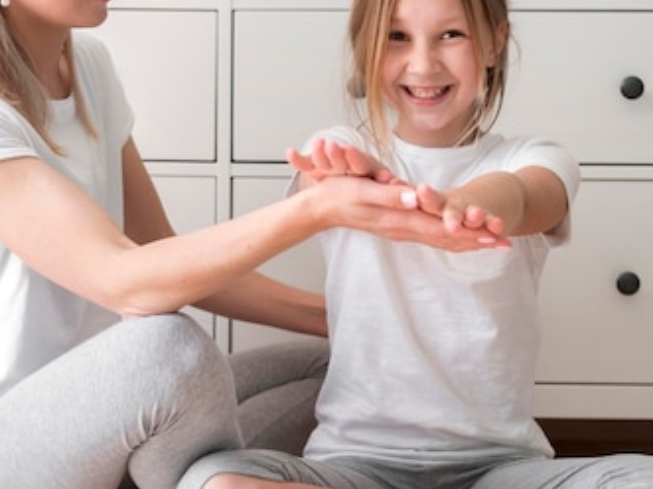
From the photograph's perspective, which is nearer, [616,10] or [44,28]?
[44,28]

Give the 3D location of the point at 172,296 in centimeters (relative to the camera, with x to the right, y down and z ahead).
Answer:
(-14, 5, 132)

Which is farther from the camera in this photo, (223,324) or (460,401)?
(223,324)

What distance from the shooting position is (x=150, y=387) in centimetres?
130

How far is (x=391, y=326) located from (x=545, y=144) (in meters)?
0.24

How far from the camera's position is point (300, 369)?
68.8 inches

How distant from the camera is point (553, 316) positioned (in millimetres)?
1863

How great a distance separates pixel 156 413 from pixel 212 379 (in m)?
0.06

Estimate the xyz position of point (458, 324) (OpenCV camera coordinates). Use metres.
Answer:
(0.13, 0.08, 1.48)

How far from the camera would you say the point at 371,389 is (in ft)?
4.86

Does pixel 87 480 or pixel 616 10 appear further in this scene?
pixel 616 10

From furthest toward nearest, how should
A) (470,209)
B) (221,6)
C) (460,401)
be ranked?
1. (221,6)
2. (460,401)
3. (470,209)

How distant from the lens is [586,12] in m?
1.82

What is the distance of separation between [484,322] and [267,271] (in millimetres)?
452

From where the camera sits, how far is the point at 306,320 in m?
1.73

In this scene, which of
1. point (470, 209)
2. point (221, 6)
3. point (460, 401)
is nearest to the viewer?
point (470, 209)

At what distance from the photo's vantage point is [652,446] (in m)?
2.27

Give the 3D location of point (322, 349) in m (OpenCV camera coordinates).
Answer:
(-0.01, 0.13, 1.76)

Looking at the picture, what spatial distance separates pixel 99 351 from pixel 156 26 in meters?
0.61

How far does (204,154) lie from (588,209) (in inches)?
19.2

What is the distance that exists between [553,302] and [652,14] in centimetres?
38

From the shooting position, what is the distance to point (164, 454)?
1.35m

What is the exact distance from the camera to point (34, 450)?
4.42 ft
